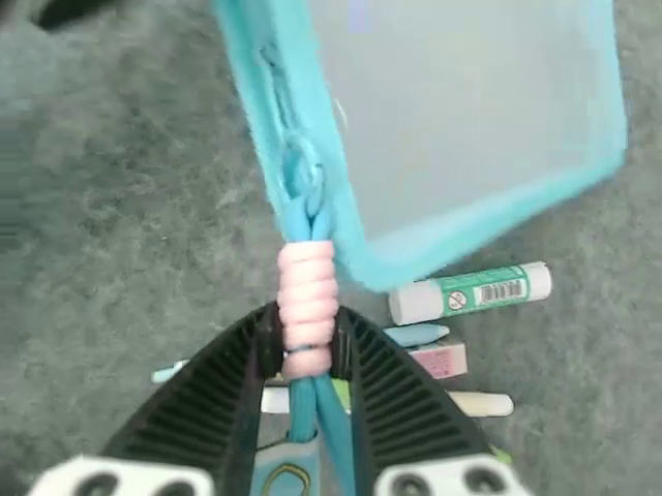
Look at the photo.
Prompt: Which is the closer of the two, the point at (628, 436) or the point at (108, 223)?
Response: point at (108, 223)

Prompt: Need depth of the point at (482, 277) from the camera. (in cm) Number only.
Response: 24

Prompt: Does the point at (123, 444) sit beyond the 6 centimeters mark from the camera? Yes or no?
Response: yes

Prompt: Which one is more in the foreground, the point at (381, 396) or the point at (422, 93)?
Response: point at (381, 396)

